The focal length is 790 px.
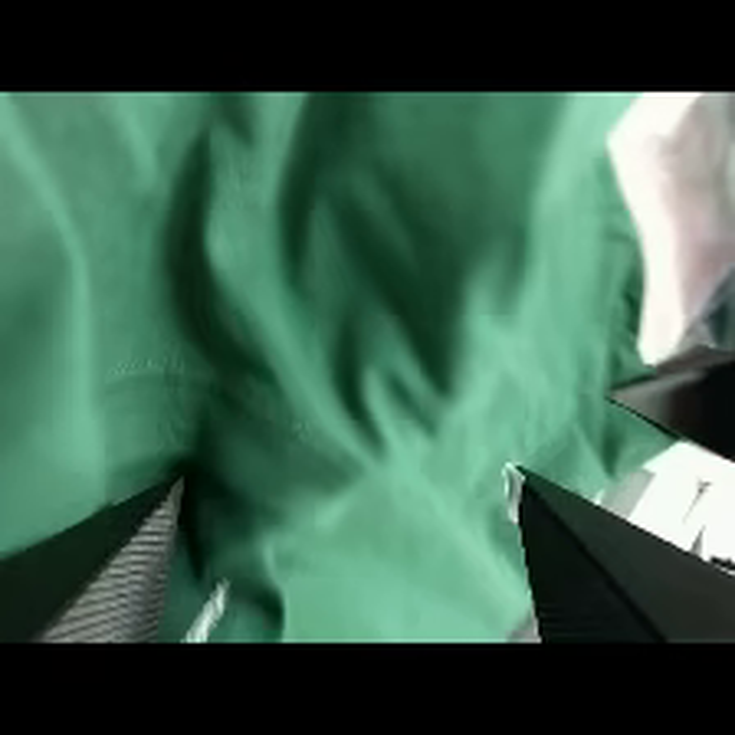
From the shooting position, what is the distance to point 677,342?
2.051 ft

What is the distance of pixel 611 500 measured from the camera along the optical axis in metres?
0.559

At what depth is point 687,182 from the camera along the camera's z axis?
56.0 cm

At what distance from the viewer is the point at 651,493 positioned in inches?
24.34
